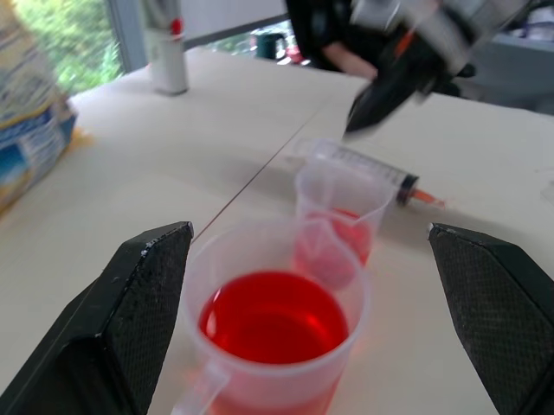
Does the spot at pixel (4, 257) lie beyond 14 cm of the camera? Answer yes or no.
Yes.
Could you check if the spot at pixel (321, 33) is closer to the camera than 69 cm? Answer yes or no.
No.
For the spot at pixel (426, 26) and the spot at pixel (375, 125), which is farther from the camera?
The spot at pixel (375, 125).
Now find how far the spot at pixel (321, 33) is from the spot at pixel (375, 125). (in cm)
~78.4 cm.
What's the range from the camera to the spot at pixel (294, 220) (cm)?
~20.7 cm.
